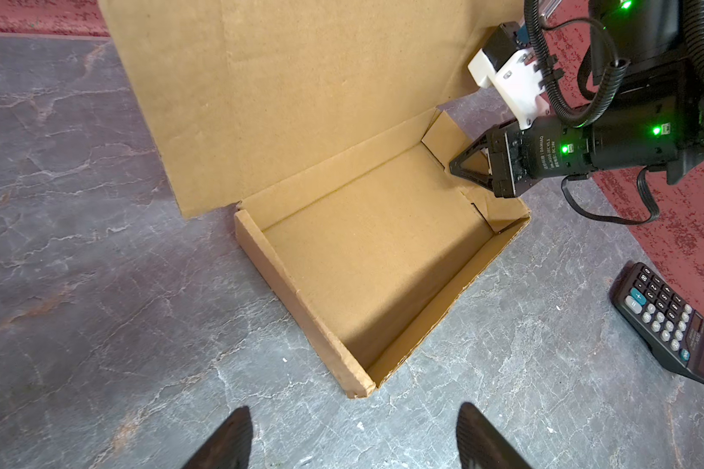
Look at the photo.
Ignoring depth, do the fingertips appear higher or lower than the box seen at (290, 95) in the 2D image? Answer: In the 2D image, the fingertips appear lower than the box seen at (290, 95).
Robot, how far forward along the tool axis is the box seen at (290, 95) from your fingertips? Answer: Estimated 0.131 m.
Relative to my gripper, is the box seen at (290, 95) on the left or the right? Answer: My answer: left.
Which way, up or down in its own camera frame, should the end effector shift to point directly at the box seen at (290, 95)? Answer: Up, in its own frame.
